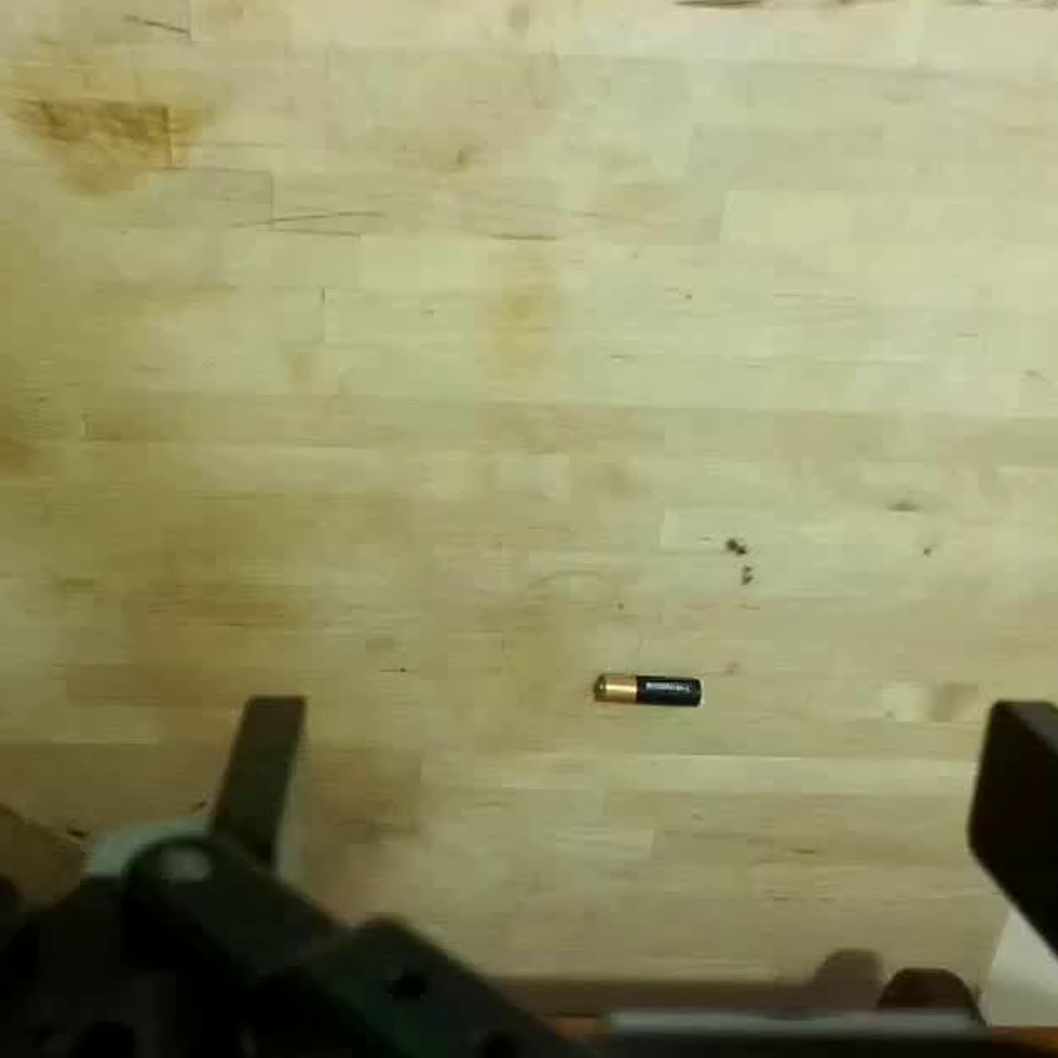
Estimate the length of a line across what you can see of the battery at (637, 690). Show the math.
Actual span ≈ 5.4 cm
Edge pixels: (592, 688), (702, 693)
Span in the image = √((702 − 592)² + (693 − 688)²) = 110 px
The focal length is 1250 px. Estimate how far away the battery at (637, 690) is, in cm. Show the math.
Distance from the camera = focal length × actual span / span in the image = 1250 × 5.4 / 110 = 61.4 cm
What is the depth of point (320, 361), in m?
0.537
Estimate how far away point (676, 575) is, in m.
0.593
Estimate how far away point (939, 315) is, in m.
0.533
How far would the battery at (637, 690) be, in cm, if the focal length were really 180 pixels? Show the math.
Distance from the camera = focal length × actual span / span in the image = 180 × 5.4 / 110 = 8.8 cm
